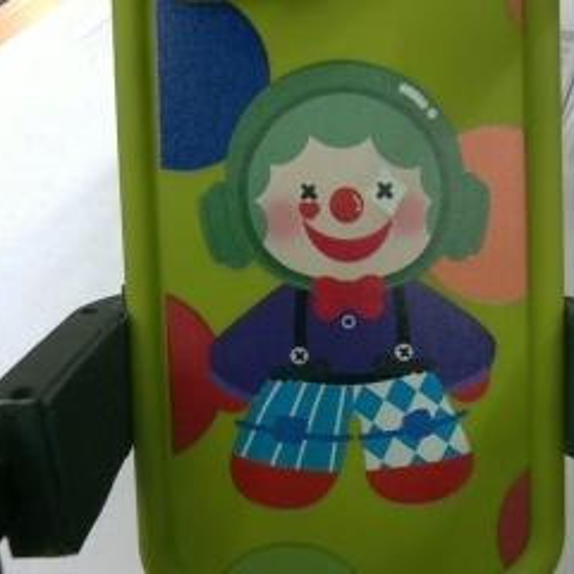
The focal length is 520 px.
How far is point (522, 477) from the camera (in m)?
0.083
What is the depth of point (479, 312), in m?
0.081
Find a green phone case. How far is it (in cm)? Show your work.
Pixel: (343, 288)
Edges: (127, 287), (560, 287)
Size in pixels = 560 - 127 = 433 px
Actual size: about 6.8 cm
Depth = focal length * actual size / size in pixels = 520 * 6.8 / 433 = 8.2 cm
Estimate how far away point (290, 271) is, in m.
0.081
